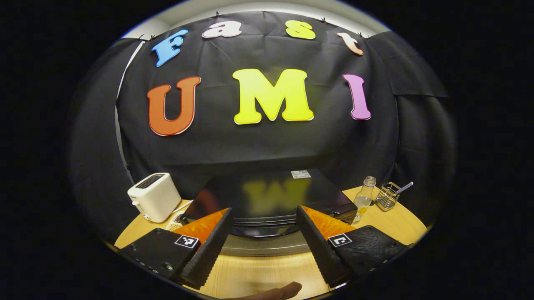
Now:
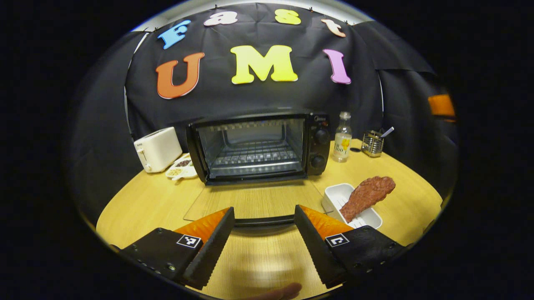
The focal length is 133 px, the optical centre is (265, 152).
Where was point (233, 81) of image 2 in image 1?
[236, 120]
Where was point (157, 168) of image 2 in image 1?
[156, 219]
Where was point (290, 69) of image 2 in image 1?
[304, 104]
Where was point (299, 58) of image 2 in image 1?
[315, 87]
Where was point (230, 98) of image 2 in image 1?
[233, 142]
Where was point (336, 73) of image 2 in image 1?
[357, 106]
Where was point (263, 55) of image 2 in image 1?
[273, 83]
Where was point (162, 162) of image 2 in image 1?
[160, 215]
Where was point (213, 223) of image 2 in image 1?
on the gripper
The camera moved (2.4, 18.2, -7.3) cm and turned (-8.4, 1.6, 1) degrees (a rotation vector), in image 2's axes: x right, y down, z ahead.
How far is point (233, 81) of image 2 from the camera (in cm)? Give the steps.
Same point in image 1: (236, 120)
Lens distortion: too large to triangulate
Depth ~ 57.1 cm
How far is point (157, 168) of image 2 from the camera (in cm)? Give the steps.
Same point in image 1: (156, 219)
Lens distortion: too large to triangulate
Depth ~ 39.8 cm
